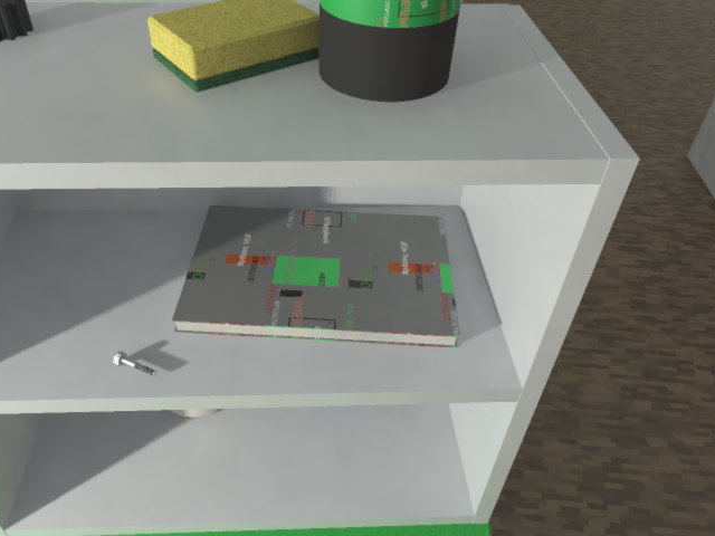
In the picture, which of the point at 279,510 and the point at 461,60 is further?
the point at 279,510

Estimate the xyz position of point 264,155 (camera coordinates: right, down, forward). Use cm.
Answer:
(-4.4, -5.3, 28.9)

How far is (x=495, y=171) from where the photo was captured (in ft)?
0.986

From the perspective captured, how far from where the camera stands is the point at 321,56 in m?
0.345

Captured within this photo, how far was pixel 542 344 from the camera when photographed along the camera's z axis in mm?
390

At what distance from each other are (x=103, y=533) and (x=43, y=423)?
131mm

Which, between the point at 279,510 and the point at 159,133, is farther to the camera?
the point at 279,510

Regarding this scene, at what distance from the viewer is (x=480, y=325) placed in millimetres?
463

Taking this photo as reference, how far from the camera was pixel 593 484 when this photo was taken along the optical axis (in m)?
1.283

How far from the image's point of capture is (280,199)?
55.1 centimetres

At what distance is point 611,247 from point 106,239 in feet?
5.431

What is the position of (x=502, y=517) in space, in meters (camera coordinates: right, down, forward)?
(0.280, 0.484, 1.216)

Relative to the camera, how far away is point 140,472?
54.9cm

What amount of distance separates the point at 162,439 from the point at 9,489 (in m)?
0.132

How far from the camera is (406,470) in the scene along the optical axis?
56.8cm

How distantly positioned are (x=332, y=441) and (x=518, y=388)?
22.7cm

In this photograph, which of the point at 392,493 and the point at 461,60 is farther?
the point at 392,493

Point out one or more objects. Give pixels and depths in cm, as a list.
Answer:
- bolt (123,359): 41.1 cm
- book (321,277): 47.3 cm
- sponge (234,40): 33.0 cm
